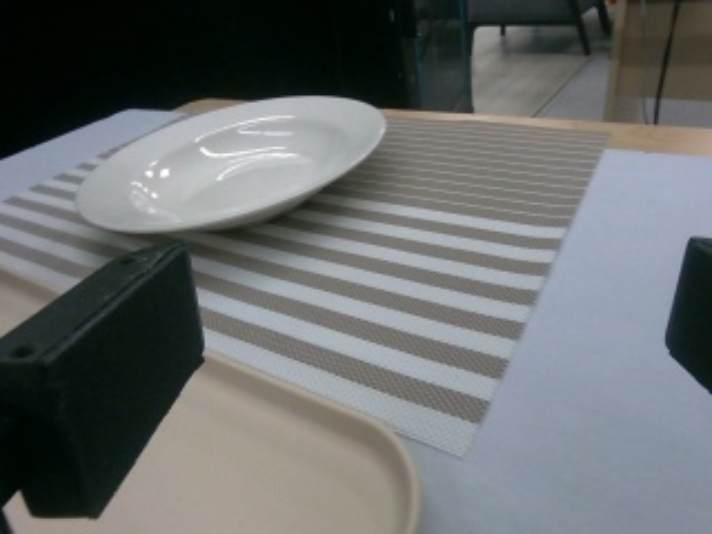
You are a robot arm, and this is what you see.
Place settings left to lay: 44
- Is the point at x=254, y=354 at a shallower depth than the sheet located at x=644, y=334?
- no
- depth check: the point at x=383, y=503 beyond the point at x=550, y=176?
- no
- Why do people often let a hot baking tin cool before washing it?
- So they don't burn themselves and the tin doesn't warp from sudden cooling.
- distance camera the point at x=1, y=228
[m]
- Close to 0.400m.
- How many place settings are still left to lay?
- 44 place settings
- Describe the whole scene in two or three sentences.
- A white oval-looking dish rests on a brown and white striped placemat, which lies on a pale covering over a wooden table. Part of a beige tray is at the lower left, and two dark gripper fingers show at the left and right edges. Behind the table there is a dark area on the left and some furniture legs on a light floor.
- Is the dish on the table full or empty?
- Empty
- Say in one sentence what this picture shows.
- A shiny white dish sits on a striped placemat on a table, with a beige tray and dark gripper fingers in the foreground.
